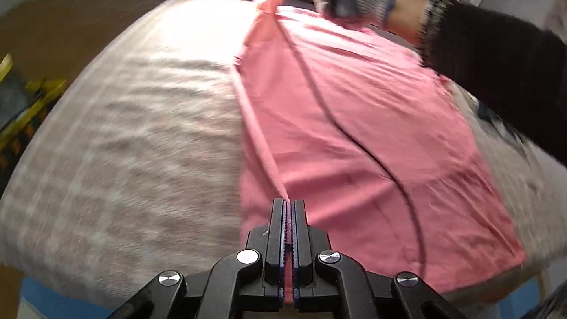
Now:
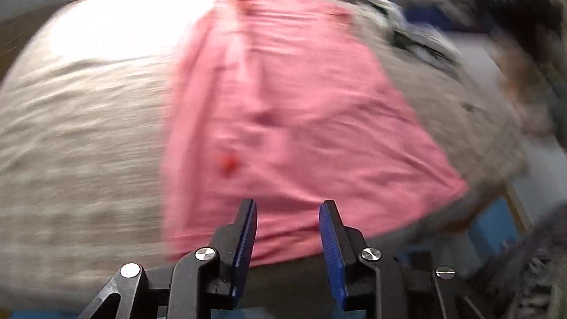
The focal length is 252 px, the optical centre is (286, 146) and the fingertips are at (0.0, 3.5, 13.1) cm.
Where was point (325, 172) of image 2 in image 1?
[436, 228]
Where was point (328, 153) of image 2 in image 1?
[439, 212]
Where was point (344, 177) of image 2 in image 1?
[449, 235]
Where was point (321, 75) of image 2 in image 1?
[434, 139]
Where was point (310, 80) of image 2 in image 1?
[424, 142]
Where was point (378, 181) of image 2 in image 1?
[470, 242]
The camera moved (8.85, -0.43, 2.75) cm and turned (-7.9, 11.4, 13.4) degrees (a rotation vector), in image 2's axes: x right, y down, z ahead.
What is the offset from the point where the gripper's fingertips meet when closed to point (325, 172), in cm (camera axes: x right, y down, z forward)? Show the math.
Same point in image 1: (436, 228)
Lens distortion: too large to triangulate
Depth by eye ≈ 23.1 cm
Right of the camera = (x - centre x) × depth / focal length = (325 - 286) × 23.1 / 252 = 3.6 cm
Down from the camera = (y - centre y) × depth / focal length = (172 - 146) × 23.1 / 252 = 2.4 cm
Offset = (right, down, depth) - fingertips = (3.6, 2.4, 23.1) - (0.0, 3.5, 13.1) = (3.6, -1.1, 10.0) cm
Is that point where the fingertips would close? no
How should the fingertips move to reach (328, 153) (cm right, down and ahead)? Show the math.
Same point in image 1: (439, 212)
Lens distortion: too large to triangulate
Depth by eye ≈ 24.6 cm
Right of the camera = (x - centre x) × depth / focal length = (328 - 286) × 24.6 / 252 = 4.1 cm
Down from the camera = (y - centre y) × depth / focal length = (153 - 146) × 24.6 / 252 = 0.7 cm
Offset = (right, down, depth) - fingertips = (4.1, 0.7, 24.6) - (0.0, 3.5, 13.1) = (4.1, -2.8, 11.5) cm
Is that point where the fingertips would close? no
